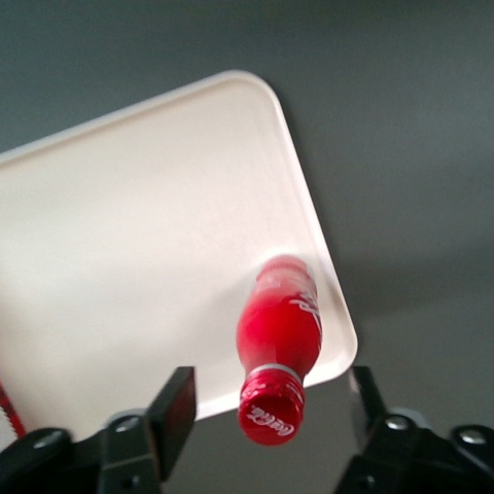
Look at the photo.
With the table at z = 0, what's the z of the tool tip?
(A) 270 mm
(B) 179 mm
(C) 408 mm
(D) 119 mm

B

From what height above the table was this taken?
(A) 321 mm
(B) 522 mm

A

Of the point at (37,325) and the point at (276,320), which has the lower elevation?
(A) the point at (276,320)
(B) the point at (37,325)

B

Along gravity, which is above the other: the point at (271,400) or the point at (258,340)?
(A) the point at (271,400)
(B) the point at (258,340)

A

